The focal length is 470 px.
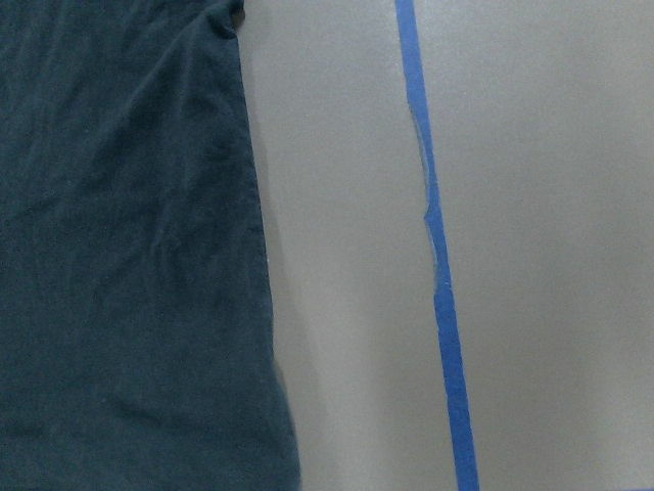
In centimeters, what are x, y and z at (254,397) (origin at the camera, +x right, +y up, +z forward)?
(-3.6, -7.6, 23.5)

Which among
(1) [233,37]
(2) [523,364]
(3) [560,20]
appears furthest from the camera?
(1) [233,37]

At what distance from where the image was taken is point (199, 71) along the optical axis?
264mm

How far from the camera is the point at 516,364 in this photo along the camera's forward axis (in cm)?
22.5

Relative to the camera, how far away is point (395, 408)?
0.755ft

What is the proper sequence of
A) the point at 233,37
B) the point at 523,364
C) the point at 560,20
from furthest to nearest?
the point at 233,37 → the point at 560,20 → the point at 523,364

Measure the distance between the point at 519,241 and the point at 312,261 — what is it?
104 millimetres

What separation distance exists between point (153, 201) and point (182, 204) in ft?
0.06

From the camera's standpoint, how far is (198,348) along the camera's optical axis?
246mm

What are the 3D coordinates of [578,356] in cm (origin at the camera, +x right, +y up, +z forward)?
(11.7, -5.3, 22.1)

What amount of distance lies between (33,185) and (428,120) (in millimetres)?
228

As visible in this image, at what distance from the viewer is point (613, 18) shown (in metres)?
0.24

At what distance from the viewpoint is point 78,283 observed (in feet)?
0.86

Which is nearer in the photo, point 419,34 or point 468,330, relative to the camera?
point 468,330

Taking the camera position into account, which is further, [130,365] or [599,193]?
[130,365]

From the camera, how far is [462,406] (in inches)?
8.87

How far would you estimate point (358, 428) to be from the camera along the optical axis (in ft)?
0.76

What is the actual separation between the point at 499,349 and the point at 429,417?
47mm

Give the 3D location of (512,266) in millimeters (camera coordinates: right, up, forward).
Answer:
(90, -11, 231)

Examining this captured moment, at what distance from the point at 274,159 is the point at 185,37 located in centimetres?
8.9

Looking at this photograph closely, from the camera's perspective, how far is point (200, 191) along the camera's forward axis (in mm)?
259

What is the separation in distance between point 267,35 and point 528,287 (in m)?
0.20
